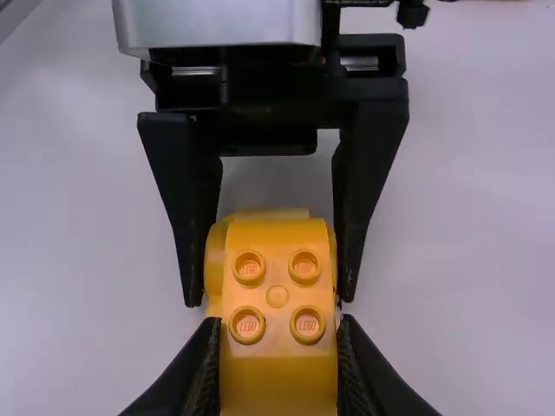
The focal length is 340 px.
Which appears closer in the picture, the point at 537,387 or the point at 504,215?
the point at 537,387

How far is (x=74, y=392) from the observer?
139 mm

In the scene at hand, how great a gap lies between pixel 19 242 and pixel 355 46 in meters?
0.191

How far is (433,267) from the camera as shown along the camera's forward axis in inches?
6.66

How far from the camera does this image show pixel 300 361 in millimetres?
87

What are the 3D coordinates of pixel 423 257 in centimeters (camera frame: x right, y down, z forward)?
(7.4, 2.3, 17.2)

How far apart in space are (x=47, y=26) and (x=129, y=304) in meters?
0.292

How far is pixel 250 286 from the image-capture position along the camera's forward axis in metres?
0.096

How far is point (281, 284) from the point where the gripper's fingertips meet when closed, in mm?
14

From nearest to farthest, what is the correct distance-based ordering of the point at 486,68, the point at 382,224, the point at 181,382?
the point at 181,382 < the point at 382,224 < the point at 486,68

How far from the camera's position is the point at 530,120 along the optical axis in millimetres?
230

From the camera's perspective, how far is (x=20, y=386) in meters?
0.140

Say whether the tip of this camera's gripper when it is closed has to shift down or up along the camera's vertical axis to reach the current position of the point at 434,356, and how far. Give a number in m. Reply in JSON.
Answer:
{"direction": "down", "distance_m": 0.028}

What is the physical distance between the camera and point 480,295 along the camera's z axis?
0.528 ft

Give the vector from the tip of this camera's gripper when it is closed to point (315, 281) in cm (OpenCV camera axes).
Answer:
(1.0, -1.5, 0.0)

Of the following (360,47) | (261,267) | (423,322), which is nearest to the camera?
(261,267)

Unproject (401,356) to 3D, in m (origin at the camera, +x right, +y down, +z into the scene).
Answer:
(0.053, 0.062, 0.146)

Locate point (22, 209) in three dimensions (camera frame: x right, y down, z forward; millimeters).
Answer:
(-145, -2, 191)

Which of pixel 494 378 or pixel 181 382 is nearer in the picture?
pixel 181 382

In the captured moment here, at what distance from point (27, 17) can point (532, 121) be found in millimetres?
432

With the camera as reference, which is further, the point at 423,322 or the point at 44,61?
the point at 44,61

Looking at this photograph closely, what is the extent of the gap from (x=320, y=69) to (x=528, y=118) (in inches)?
7.64

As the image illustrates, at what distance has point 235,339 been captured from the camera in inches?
3.48

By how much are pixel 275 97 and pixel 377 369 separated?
9.2 centimetres

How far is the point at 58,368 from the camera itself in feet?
0.472

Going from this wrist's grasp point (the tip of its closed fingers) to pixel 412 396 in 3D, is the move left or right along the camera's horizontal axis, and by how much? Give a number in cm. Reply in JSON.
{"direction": "right", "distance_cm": 2.2}

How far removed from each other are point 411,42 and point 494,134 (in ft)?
0.384
